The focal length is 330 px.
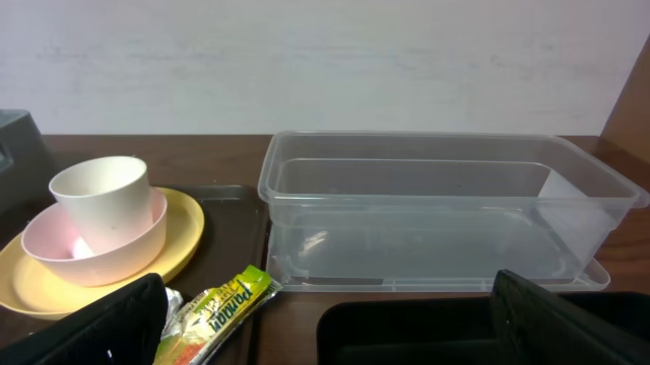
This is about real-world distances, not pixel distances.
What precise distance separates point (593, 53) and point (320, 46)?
46.2 cm

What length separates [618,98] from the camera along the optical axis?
0.591 m

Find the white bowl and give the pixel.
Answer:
[103, 248]

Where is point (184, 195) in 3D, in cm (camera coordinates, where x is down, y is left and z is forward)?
(1.8, 16.8, 40.0)

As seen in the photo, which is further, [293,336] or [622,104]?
[622,104]

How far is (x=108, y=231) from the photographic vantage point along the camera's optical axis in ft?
0.940

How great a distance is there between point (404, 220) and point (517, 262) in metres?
0.128

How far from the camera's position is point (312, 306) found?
28.2 centimetres

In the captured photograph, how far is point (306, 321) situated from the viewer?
26.9 cm

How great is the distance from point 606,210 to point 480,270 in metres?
0.111

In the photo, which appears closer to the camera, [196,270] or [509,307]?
[509,307]

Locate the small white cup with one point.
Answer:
(100, 188)

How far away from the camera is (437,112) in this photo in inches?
23.55

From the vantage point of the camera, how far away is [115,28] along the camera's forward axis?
1.708ft

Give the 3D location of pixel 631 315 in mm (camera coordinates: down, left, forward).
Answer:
(105, -240, 254)

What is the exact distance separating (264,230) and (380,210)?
149 mm

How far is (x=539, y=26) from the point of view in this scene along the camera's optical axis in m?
0.529

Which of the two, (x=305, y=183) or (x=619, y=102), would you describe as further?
(x=619, y=102)

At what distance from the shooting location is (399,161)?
0.368 metres
